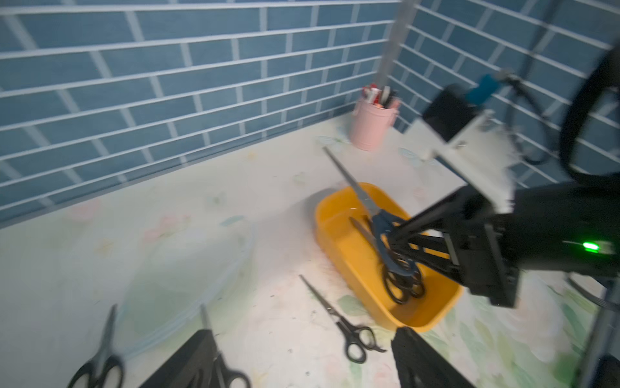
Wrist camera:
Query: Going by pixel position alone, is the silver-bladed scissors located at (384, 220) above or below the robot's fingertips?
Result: The silver-bladed scissors located at (384, 220) appears above the robot's fingertips in the picture.
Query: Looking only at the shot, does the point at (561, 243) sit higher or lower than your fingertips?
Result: In the shot, the point at (561, 243) appears higher than the fingertips.
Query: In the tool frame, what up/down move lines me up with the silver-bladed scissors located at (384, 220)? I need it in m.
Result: For the arm to point straight at the silver-bladed scissors located at (384, 220), its up/down shift in the gripper's frame is 0.031 metres down.
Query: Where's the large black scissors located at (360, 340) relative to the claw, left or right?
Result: Going by the photo, right.
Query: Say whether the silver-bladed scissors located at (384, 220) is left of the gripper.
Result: no
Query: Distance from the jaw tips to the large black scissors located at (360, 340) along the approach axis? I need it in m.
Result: 0.147 metres forward.
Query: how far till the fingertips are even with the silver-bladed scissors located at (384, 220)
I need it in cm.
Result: The silver-bladed scissors located at (384, 220) is 14.1 centimetres ahead.
